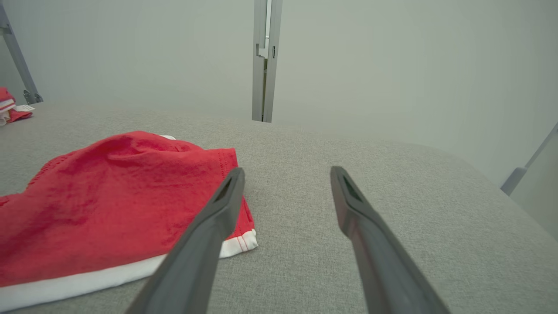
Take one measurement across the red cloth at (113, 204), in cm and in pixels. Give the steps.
Actual span ≈ 12.1 cm
Opposite edges: (99, 141), (127, 263)
Span in pixels = sqrt((127 - 99)^2 + (263 - 141)^2) = 125 px
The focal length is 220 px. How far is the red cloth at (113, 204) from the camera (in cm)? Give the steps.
Distance from the camera = focal length * actual span / span in pixels = 220 * 12.1 / 125 = 21.3 cm
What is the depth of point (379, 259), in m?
0.06
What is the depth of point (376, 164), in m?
0.37
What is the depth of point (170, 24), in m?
0.68
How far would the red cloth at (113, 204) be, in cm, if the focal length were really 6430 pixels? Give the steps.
Distance from the camera = focal length * actual span / span in pixels = 6430 * 12.1 / 125 = 622.4 cm
